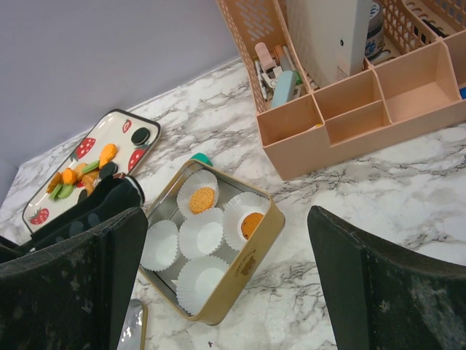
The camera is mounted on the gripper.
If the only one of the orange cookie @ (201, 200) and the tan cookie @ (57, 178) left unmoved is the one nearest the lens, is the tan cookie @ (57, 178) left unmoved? No.
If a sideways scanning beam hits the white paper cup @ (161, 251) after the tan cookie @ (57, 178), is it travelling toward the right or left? Right.
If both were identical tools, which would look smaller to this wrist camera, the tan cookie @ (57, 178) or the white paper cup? The tan cookie.
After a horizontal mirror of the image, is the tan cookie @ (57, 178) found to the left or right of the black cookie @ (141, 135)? Right.
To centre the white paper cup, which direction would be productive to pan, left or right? Left.
